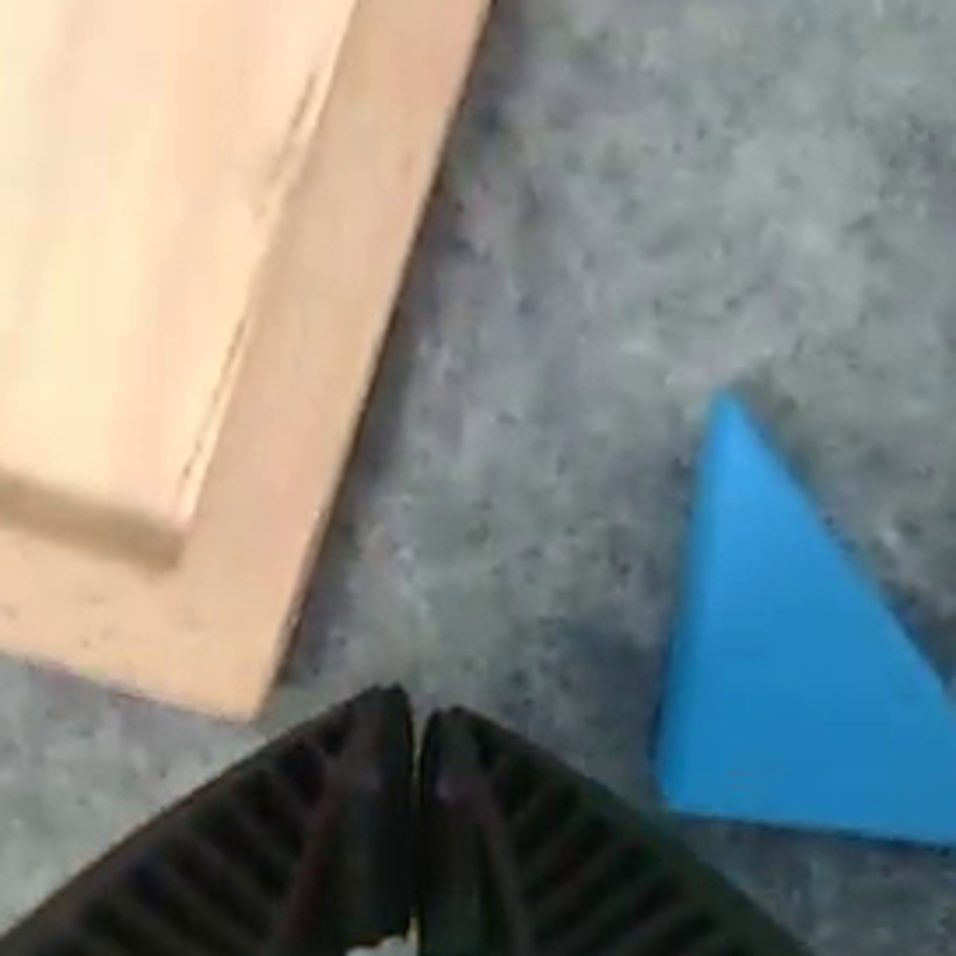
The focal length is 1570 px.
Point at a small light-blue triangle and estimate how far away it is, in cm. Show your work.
Position in the image: (807, 716)
Edges: (662, 786), (895, 617)
Span in the image = √((895 − 662)² + (786 − 617)²) = 288 px
True span ≈ 2.4 cm
Distance = focal length × true span ÷ span in the image = 1570 × 2.4 ÷ 288 = 13.1 cm
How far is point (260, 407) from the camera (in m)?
0.126
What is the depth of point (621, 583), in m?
0.137
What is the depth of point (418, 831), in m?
0.121
